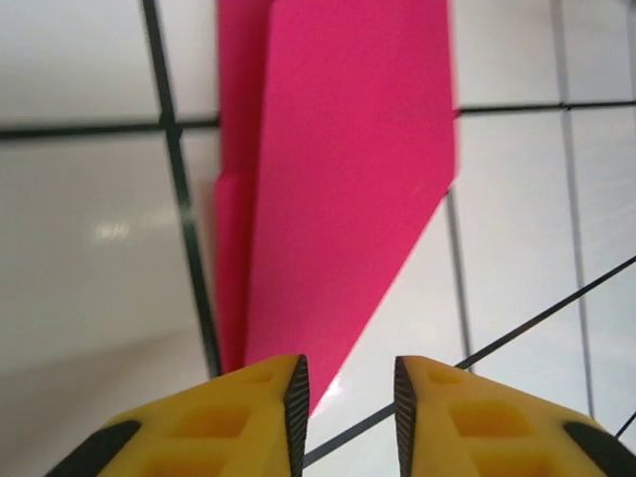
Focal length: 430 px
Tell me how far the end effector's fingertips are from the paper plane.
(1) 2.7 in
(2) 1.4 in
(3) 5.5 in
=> 1
